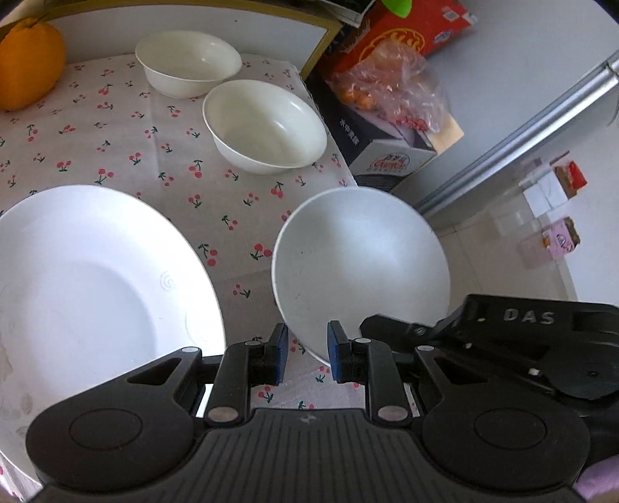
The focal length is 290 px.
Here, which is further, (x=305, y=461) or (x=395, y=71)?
(x=395, y=71)

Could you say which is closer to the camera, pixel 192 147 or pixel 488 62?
pixel 192 147

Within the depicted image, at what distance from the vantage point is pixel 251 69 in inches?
12.08

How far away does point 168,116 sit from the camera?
22.6cm

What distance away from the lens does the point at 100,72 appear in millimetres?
203

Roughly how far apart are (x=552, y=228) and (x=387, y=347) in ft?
8.492

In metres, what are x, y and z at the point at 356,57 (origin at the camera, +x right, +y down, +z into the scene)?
(0.105, -0.435, 0.491)

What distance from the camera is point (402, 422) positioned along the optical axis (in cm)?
5.6

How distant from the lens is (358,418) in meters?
0.058

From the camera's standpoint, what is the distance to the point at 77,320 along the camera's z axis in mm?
136

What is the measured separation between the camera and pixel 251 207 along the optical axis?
23.4 centimetres

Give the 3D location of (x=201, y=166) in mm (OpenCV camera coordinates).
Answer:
(-90, -82, 225)

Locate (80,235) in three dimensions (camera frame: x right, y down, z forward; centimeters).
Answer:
(-14.2, -1.7, 13.8)

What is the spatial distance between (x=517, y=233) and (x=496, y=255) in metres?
0.538

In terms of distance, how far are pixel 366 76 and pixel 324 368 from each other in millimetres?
554

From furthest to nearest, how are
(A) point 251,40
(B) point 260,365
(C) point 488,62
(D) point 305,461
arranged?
(C) point 488,62
(A) point 251,40
(B) point 260,365
(D) point 305,461

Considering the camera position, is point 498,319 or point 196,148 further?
point 196,148

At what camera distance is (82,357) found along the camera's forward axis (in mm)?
130

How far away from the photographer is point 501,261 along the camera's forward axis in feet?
3.871

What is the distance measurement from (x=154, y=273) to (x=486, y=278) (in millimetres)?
1216

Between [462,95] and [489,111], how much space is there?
0.269 ft

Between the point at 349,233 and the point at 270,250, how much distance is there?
70 mm

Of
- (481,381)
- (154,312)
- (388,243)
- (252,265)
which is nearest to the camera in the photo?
(481,381)
